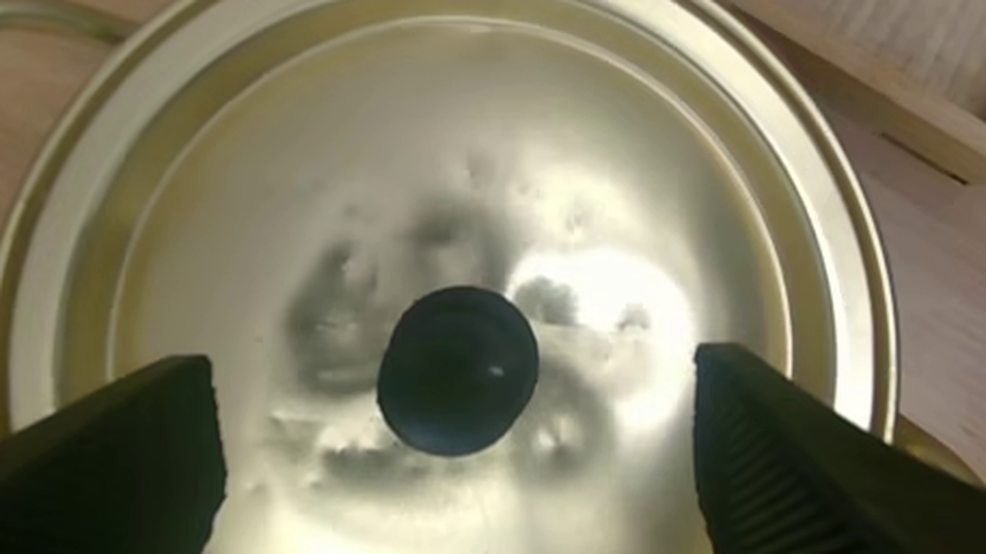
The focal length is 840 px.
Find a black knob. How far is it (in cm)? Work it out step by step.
Location: (460, 369)
Edges: (432, 452), (487, 289)
Size in the image = sqrt((487 - 432)^2 + (452 - 289)^2) = 172 px
Actual size ≈ 3.0 cm
Distance = focal length * actual size / size in the image = 840 * 3.0 / 172 = 14.7 cm
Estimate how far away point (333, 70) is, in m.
0.161
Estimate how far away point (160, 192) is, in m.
0.156
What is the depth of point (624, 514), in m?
0.158
